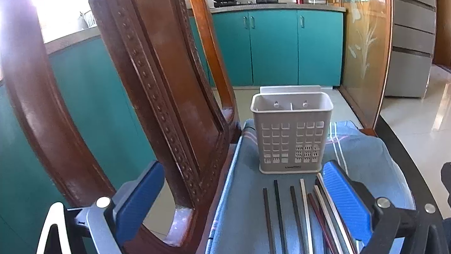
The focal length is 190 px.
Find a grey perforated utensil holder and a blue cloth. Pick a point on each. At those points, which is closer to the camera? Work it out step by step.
Grey perforated utensil holder: at (292, 138), depth ≈ 34.9 cm
Blue cloth: at (245, 245), depth ≈ 24.8 cm
Depths: 24.8 < 34.9
Answer: blue cloth
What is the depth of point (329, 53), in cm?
157.8
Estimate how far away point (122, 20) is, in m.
0.150
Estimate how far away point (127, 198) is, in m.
0.068
